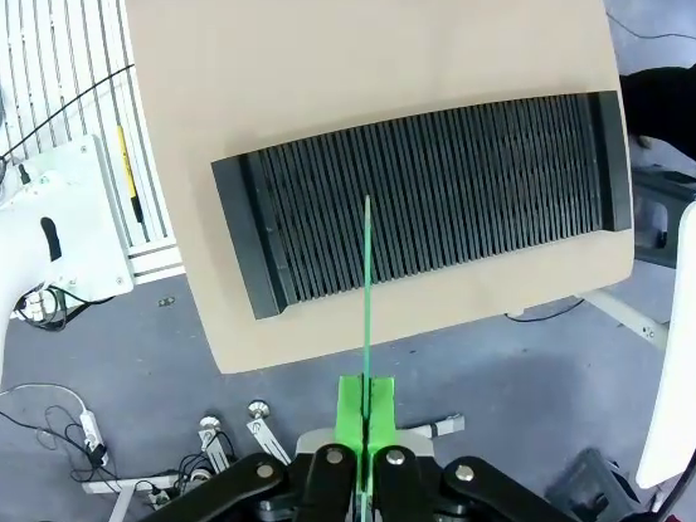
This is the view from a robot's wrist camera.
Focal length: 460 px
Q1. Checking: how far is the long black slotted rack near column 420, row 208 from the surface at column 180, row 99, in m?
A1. 0.301

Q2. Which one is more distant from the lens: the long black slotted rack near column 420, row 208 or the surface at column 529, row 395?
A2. surface at column 529, row 395

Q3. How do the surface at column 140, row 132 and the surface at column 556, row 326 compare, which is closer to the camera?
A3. surface at column 140, row 132

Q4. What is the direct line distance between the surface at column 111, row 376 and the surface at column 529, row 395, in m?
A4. 1.637

